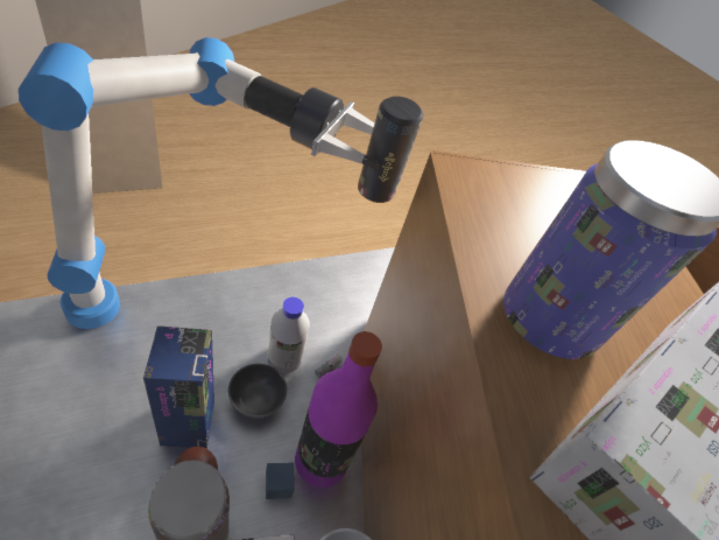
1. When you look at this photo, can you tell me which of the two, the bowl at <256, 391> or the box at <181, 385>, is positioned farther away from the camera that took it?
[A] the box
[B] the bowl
[B] the bowl
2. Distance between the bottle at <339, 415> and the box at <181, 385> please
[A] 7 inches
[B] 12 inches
[A] 7 inches
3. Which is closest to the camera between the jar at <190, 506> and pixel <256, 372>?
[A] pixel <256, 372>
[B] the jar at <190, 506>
[B] the jar at <190, 506>
